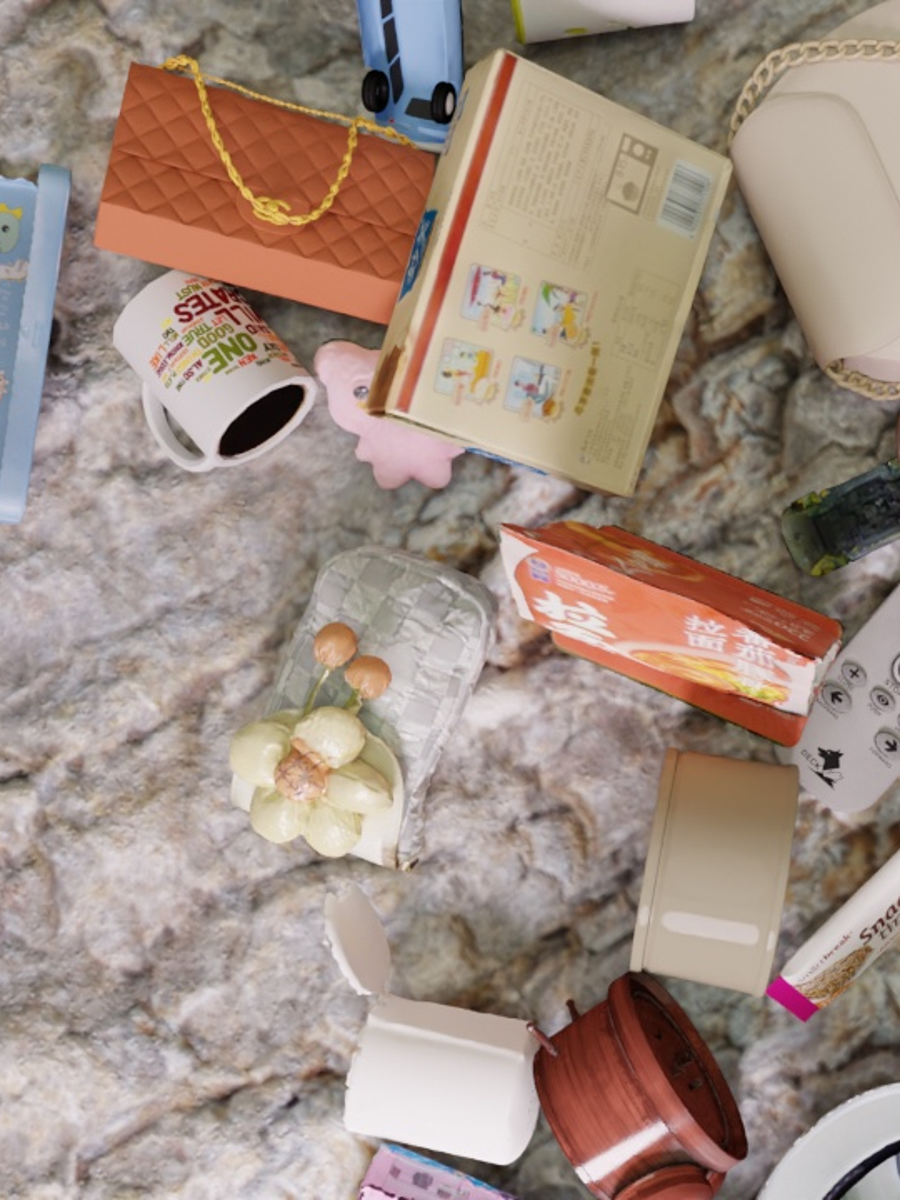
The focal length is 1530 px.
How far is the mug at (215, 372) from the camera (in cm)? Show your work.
Edge pixels: (134, 296), (272, 449)
Actual size ≈ 11.9 cm
Size in pixels = √((272 - 134)² + (449 - 296)²) = 206 px
Distance from the camera = focal length · actual size / size in pixels = 1530 · 11.9 / 206 = 88.4 cm
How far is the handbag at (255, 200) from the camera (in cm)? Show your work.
Edge pixels: (111, 142), (418, 228)
Actual size ≈ 17.8 cm
Size in pixels = √((418 - 111)² + (228 - 142)²) = 319 px
Distance from the camera = focal length · actual size / size in pixels = 1530 · 17.8 / 319 = 85.4 cm
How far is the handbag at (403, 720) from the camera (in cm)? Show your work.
Edge pixels: (452, 569), (353, 856)
Actual size ≈ 16.8 cm
Size in pixels = √((452 - 353)² + (856 - 569)²) = 304 px
Distance from the camera = focal length · actual size / size in pixels = 1530 · 16.8 / 304 = 84.6 cm
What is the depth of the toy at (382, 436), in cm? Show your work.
Edge pixels: (318, 348), (441, 488)
Actual size ≈ 10.9 cm
Size in pixels = √((441 - 318)² + (488 - 348)²) = 186 px
Distance from the camera = focal length · actual size / size in pixels = 1530 · 10.9 / 186 = 89.7 cm
